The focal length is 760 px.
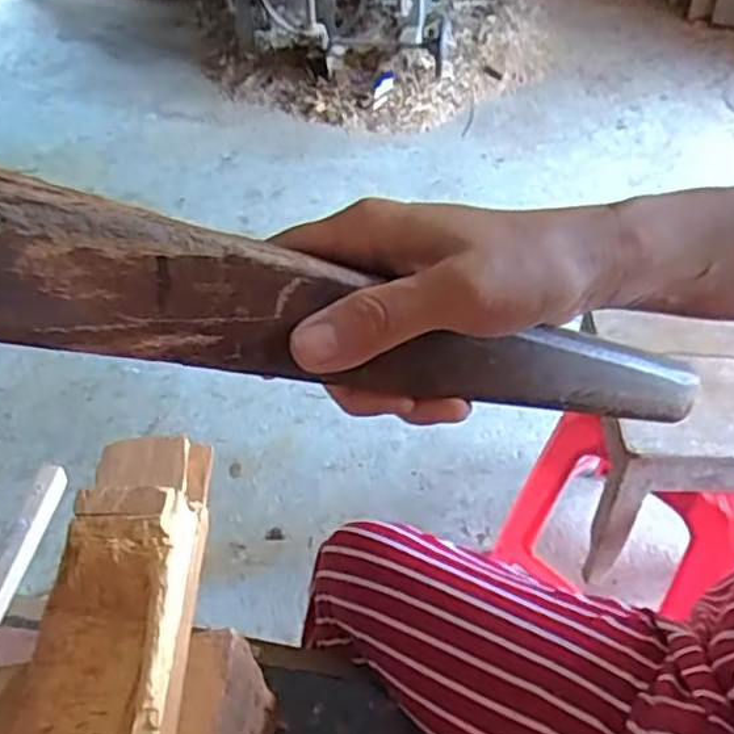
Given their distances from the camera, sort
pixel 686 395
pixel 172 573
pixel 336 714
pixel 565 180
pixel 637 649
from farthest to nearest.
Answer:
pixel 565 180 > pixel 336 714 > pixel 637 649 > pixel 172 573 > pixel 686 395

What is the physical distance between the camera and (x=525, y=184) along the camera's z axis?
2131 mm

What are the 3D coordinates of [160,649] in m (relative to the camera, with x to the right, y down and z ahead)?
(-0.108, 0.147, 0.383)

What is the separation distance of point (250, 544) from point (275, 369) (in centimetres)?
116.3

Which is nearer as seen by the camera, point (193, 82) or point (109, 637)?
point (109, 637)

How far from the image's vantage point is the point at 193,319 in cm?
23.4

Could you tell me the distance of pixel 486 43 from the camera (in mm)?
2637

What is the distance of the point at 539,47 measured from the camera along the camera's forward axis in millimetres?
2679

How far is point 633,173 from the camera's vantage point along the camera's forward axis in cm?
215.0

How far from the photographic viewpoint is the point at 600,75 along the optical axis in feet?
8.202

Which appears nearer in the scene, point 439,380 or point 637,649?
point 439,380

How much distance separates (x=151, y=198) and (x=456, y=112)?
966mm

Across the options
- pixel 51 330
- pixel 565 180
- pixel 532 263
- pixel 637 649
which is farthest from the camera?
pixel 565 180

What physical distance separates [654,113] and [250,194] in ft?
4.083

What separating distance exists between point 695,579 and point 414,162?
1.527 metres

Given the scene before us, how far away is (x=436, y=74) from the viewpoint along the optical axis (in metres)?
2.448

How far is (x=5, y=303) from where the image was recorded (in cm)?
20.4

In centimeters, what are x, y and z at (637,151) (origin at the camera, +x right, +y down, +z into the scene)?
(75.8, -60.8, 222.5)

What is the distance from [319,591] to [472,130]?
1.938 m

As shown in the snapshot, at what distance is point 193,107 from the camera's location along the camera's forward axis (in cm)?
239.6

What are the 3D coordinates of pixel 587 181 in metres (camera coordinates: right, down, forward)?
(0.596, -0.505, 2.134)

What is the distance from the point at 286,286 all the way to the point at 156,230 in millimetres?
46

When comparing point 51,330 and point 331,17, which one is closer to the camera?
point 51,330
